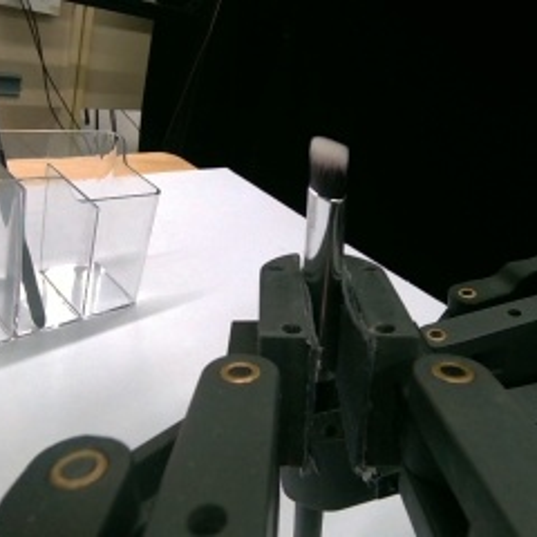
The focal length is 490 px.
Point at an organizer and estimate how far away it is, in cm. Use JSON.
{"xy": [61, 204], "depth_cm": 24.7}
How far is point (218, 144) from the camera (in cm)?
145.3
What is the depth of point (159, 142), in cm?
148.6
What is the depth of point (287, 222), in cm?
53.1
